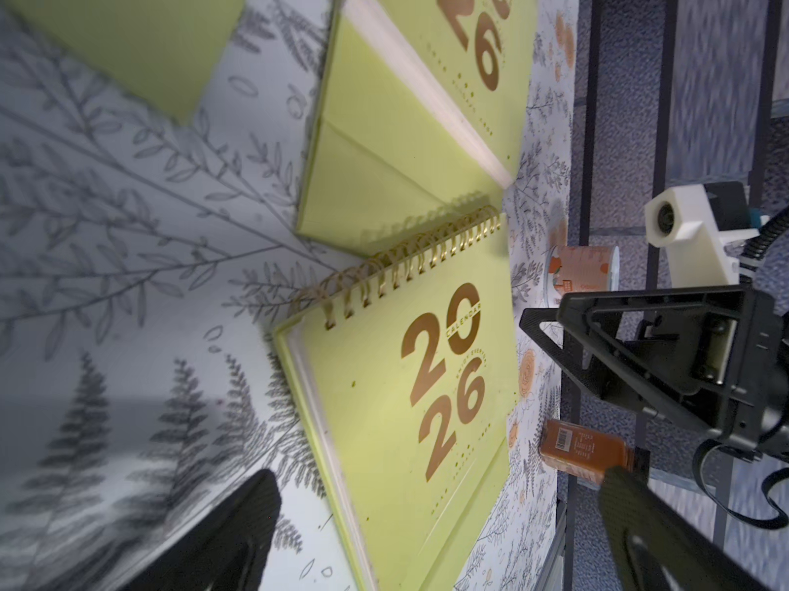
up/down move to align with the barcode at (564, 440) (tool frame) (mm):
214 down
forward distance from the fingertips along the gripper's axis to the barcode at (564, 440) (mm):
198
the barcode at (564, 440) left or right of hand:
right
